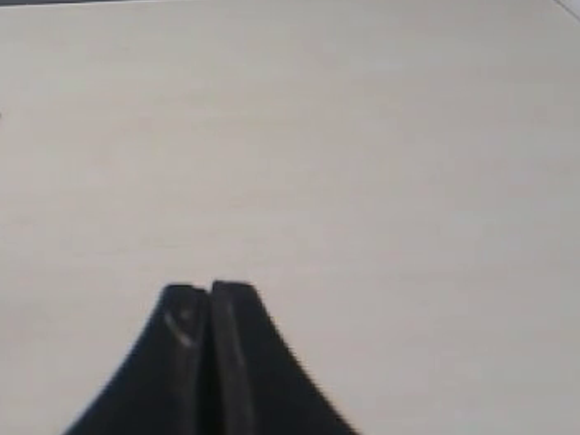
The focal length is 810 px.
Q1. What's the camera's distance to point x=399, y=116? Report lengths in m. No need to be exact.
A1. 0.49 m

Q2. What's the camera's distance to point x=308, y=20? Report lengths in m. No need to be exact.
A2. 0.59 m

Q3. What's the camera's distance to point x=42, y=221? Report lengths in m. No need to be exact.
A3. 0.40 m

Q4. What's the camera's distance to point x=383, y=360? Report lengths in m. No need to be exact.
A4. 0.34 m

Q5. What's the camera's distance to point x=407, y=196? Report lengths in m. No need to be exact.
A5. 0.43 m

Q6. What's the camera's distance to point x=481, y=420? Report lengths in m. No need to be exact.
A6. 0.33 m

